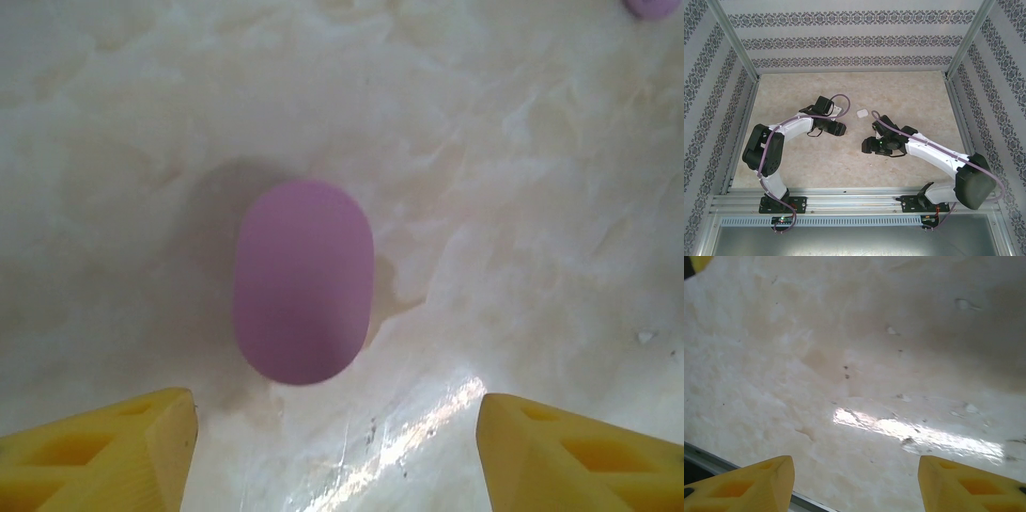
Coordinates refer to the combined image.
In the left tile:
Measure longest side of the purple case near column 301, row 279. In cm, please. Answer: 5.8 cm
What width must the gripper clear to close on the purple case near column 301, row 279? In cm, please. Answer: 4.0 cm
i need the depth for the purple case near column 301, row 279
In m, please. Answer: 0.119 m
